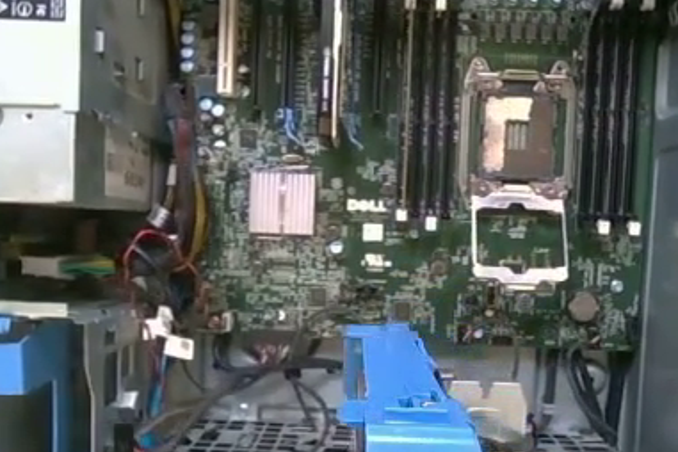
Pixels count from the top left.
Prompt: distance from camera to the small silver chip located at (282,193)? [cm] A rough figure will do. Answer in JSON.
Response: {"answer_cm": 48}

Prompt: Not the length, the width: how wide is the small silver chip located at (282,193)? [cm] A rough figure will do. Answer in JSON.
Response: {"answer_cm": 5}

